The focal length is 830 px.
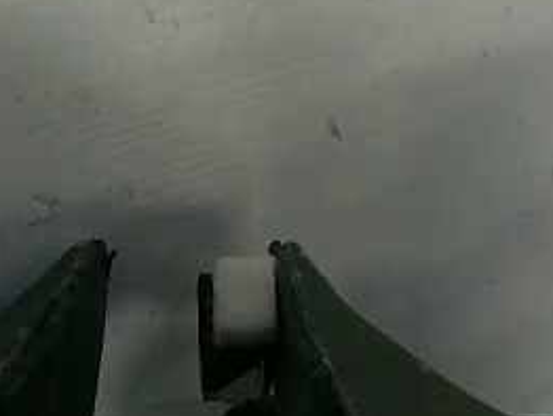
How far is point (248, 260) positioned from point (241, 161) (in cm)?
2.8

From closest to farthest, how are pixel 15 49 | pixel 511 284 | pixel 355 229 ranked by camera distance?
pixel 15 49 → pixel 355 229 → pixel 511 284

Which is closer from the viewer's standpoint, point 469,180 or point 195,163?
point 195,163

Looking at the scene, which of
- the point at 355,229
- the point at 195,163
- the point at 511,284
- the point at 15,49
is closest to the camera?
the point at 15,49

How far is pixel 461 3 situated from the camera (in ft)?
0.56

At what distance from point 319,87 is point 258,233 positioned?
3.2 cm

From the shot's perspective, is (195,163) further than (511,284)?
No

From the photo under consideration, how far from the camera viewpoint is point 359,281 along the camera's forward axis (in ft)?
0.61

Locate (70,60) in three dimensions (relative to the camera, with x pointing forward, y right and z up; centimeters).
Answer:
(13.6, -3.5, 2.5)

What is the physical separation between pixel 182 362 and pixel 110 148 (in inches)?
1.94

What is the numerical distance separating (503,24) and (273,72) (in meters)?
0.06

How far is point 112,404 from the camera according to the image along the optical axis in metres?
0.17

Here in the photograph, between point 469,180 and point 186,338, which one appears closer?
point 186,338

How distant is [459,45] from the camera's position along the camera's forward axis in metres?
0.17

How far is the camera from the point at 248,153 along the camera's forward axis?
159mm

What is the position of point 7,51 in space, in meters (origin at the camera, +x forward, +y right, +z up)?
(0.131, -0.044, 0.025)

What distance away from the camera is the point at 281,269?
0.425ft

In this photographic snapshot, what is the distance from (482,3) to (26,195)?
101mm

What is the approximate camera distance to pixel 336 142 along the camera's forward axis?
0.17 m

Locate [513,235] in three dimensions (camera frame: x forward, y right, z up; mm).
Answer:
(203, 57, -6)

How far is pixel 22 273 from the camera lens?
0.481 ft

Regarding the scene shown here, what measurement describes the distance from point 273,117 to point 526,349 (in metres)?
0.10

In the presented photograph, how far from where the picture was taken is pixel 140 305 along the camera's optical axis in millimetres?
160
